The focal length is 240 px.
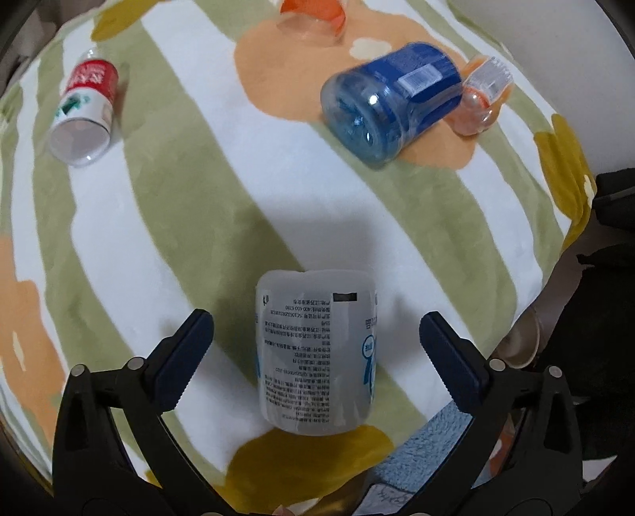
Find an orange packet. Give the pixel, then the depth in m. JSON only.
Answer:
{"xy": [482, 95], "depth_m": 0.130}

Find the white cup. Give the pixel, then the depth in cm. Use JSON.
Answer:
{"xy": [315, 353], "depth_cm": 9.0}

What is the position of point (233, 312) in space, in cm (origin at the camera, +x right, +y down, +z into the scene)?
(-4.8, 3.9, 13.2)

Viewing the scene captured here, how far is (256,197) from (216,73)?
0.13m

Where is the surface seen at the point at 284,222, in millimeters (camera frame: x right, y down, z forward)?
(-19, -14, 146)

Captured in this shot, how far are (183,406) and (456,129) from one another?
0.30 m

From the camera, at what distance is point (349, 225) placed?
150mm

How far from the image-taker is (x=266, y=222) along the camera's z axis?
14.5 cm

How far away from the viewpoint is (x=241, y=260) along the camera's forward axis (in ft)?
0.45

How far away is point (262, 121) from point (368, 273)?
0.13 metres

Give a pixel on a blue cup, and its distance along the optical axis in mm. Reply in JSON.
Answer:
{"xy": [387, 106], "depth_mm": 108}

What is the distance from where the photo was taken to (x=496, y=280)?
157 mm

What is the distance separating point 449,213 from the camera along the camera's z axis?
0.16 metres

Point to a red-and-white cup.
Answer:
(85,111)

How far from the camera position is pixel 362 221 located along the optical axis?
151 mm

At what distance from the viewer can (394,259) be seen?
149 millimetres

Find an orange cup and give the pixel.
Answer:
(312, 17)

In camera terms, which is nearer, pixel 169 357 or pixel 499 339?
pixel 169 357

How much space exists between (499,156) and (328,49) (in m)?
0.20

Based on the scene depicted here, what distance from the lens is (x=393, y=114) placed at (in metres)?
0.11

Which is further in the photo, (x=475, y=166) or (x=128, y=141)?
(x=475, y=166)

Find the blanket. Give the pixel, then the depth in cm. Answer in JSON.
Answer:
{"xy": [198, 190], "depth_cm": 14.2}

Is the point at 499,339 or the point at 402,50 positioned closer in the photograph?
the point at 402,50
